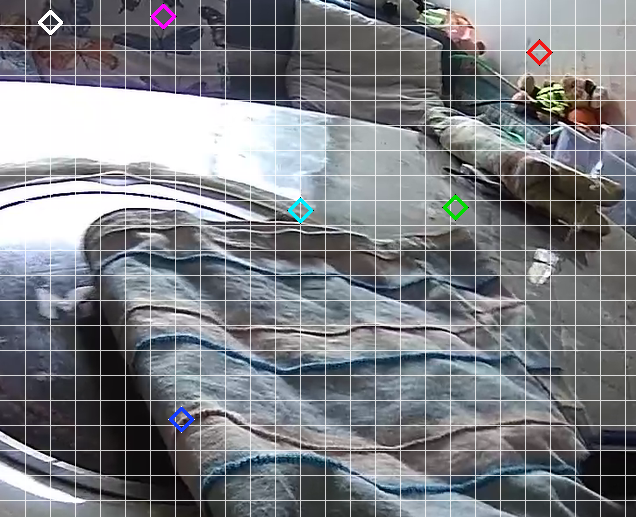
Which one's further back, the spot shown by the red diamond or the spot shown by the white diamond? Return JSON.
{"answer": "spot shown by the red diamond"}
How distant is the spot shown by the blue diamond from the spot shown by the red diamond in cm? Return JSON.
{"answer_cm": 256}
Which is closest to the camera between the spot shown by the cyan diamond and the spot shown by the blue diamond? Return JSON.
{"answer": "spot shown by the blue diamond"}
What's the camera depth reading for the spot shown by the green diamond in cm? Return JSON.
{"answer_cm": 56}
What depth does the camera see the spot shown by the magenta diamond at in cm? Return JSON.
{"answer_cm": 183}
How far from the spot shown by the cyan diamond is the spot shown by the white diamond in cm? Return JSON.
{"answer_cm": 157}
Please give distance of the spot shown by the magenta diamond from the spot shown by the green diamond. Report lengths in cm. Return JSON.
{"answer_cm": 156}
